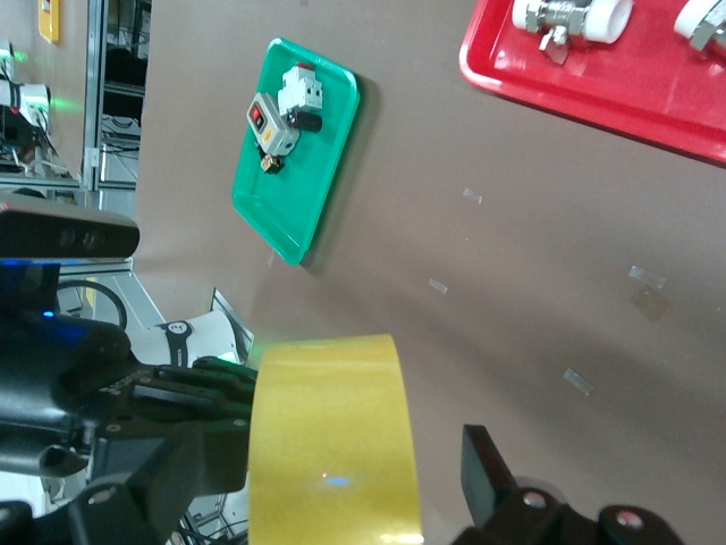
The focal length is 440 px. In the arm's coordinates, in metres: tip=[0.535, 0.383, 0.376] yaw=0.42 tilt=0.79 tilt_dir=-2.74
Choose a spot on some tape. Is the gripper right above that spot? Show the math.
Tape: at (573, 377)
Where the gripper would land: (337, 434)
Gap right in the picture ≈ -0.047 m (as if seen from straight overhead; perspective puts the point's pixel right of the landing spot)
Gap up in the picture ≈ -0.086 m (as if seen from straight overhead; perspective puts the point's pixel above the landing spot)
Picture right, in the arm's axes = (cos(yaw), sin(yaw)) = (cos(0.42), sin(0.42)) = (0.913, 0.408)
Picture up, in the arm's axes = (-sin(yaw), cos(yaw)) = (-0.408, 0.913)
Move = gap right · picture right + gap up · picture up = -0.047 · (0.913, 0.408) + (-0.086) · (-0.408, 0.913) = (-0.008, -0.098) m
Goal = tip + move = (0.535, 0.383) + (-0.008, -0.098) = (0.527, 0.285) m
Distance to move = √((-0.008)² + (-0.098)²) = 0.098 m
Lined up (within 0.02 m)? 0.098 ≥ 0.02, so no
